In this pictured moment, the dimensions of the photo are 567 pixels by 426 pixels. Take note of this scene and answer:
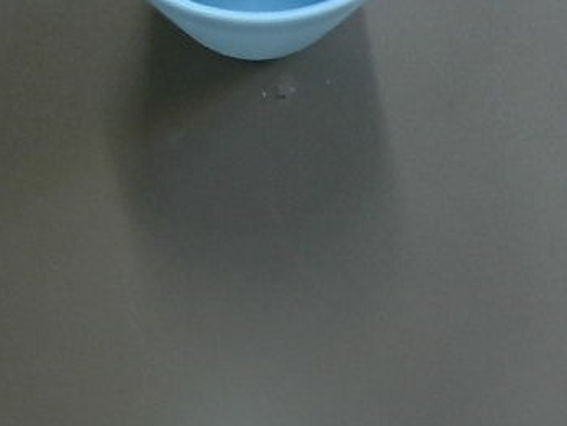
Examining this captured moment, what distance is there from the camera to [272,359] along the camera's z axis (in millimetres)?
217

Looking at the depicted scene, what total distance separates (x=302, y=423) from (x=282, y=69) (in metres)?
0.102

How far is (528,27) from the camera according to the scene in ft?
0.726

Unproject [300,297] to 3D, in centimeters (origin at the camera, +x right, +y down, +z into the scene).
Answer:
(0.5, 2.4, 21.8)

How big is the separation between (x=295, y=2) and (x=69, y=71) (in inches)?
2.67

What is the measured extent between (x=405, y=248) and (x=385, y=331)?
2.5 centimetres

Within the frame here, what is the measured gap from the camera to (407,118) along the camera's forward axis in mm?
220

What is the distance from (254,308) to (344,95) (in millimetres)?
67

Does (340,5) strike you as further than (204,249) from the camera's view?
No

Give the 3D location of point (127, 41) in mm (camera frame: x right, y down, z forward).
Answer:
(-45, -49, 218)

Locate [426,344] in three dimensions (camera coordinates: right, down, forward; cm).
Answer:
(4.1, 3.8, 21.9)

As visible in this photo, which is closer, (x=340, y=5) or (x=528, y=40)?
(x=340, y=5)

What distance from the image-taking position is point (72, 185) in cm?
21.6

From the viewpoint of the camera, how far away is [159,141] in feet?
0.713

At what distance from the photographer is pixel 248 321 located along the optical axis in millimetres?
217

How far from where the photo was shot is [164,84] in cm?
21.8

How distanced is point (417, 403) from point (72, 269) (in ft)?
0.348

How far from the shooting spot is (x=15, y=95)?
0.216m

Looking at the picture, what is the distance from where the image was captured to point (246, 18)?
135 millimetres
